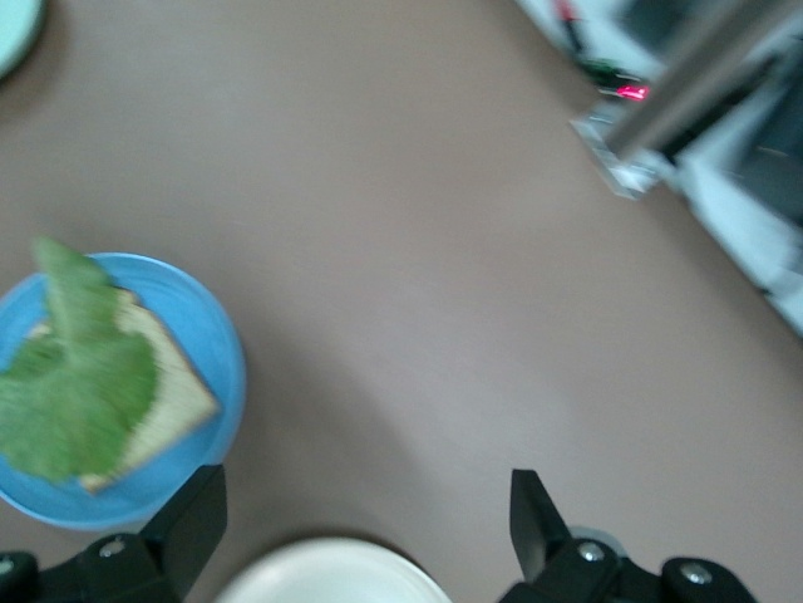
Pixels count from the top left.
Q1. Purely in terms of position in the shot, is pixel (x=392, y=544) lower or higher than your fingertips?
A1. In the shot, pixel (x=392, y=544) appears lower than the fingertips.

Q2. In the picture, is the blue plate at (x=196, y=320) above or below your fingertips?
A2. In the picture, the blue plate at (x=196, y=320) is above the fingertips.

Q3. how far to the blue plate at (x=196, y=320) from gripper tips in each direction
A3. To get to the blue plate at (x=196, y=320): 14.9 cm left, 2.1 cm up and 21.8 cm forward.

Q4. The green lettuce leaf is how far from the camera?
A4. 34.1 cm or so.

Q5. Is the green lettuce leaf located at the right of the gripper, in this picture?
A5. No.

